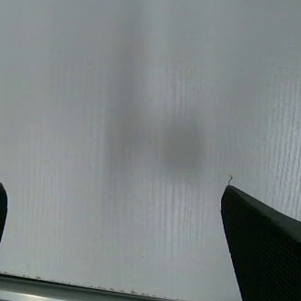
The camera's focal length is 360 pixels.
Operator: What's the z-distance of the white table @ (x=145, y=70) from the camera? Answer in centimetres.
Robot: 26.7
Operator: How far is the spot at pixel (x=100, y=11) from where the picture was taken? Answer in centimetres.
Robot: 26.6
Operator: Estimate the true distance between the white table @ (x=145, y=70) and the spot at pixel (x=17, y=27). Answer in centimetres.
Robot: 10.9
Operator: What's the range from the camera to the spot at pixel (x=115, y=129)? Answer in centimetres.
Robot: 27.7
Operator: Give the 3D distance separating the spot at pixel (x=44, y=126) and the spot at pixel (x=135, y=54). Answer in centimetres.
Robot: 9.2
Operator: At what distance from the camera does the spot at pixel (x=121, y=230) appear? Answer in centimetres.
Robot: 28.8
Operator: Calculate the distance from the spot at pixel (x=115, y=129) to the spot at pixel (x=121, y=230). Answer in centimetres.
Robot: 8.1
